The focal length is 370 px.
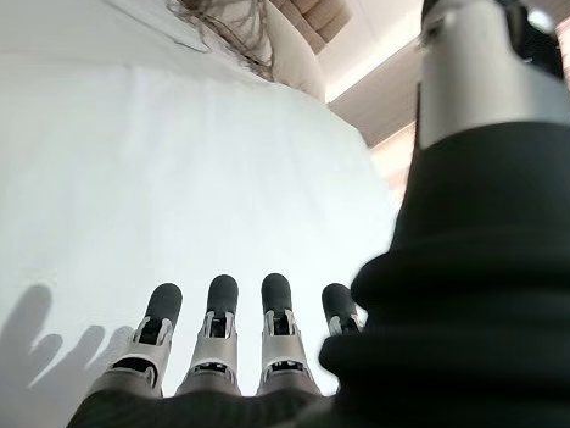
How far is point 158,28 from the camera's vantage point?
0.792 meters

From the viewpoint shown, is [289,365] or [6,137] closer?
[289,365]

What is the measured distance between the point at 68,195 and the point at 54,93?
12.1 centimetres

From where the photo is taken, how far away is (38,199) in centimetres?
27.6

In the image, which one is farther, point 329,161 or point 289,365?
point 329,161

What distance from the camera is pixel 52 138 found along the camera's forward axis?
311mm

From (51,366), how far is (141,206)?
145 millimetres

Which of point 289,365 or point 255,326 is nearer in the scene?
point 289,365

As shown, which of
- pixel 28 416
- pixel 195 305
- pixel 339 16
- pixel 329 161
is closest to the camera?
pixel 28 416

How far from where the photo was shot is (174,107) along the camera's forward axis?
454 mm

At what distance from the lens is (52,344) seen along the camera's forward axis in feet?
0.773

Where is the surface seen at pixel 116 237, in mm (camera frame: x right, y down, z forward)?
(-138, 20, 298)

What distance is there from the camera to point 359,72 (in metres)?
3.068

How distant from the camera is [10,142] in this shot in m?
0.288

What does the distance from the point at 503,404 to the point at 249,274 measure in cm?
35.5

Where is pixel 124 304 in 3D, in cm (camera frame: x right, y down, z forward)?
(-11.9, 6.8, 27.4)

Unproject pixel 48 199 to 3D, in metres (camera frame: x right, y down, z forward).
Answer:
(-0.185, -0.011, 0.280)

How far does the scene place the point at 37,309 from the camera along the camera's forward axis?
0.239 meters

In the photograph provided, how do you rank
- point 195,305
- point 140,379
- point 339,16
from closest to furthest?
point 140,379 < point 195,305 < point 339,16

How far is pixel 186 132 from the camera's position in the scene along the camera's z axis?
1.455ft

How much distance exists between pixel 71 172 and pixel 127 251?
0.085 meters

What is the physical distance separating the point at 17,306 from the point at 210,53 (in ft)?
2.986

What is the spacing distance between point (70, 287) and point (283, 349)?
0.206 meters
